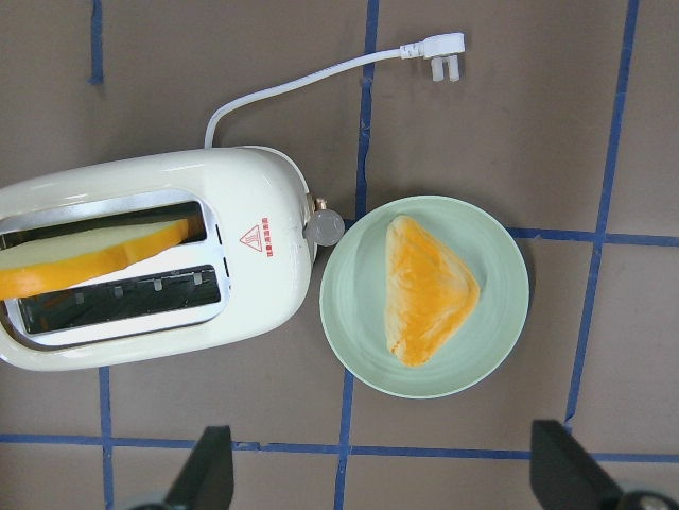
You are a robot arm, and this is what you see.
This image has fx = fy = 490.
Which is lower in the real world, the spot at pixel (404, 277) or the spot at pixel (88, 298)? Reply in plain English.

It's the spot at pixel (404, 277).

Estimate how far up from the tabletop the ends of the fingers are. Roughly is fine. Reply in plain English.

The tips are 32 cm up.

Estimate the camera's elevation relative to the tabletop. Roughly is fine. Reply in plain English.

It's 47 cm up.

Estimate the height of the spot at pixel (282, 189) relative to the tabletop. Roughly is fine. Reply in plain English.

It's 15 cm up.

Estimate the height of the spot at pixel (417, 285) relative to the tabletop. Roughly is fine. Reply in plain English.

It's 5 cm up.

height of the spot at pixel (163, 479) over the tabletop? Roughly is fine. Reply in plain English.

It's 0 cm up.

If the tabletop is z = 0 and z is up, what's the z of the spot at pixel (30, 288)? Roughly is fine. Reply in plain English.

Its height is 24 cm.

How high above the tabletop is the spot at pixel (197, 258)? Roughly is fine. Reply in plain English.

Its height is 15 cm.

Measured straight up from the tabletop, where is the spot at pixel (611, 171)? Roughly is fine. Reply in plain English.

Its height is 0 cm.

